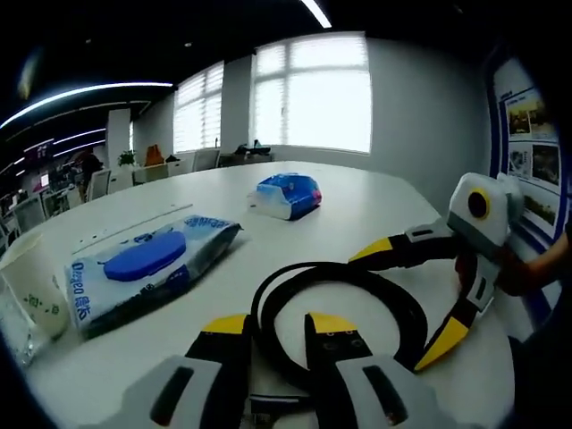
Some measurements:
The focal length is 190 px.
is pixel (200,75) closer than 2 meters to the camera No.
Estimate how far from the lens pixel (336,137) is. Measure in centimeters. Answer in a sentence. Seen from the camera, pixel (336,137) lies at a depth of 204.8 centimeters.
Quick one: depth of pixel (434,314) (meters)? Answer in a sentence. Pixel (434,314) sits 0.121 meters from the camera.
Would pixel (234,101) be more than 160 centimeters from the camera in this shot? Yes.
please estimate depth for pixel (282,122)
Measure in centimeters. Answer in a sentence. Pixel (282,122) sits 229.9 centimeters from the camera.
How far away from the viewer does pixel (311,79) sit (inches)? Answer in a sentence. Relative to the camera, pixel (311,79) sits at a depth of 74.6 inches.
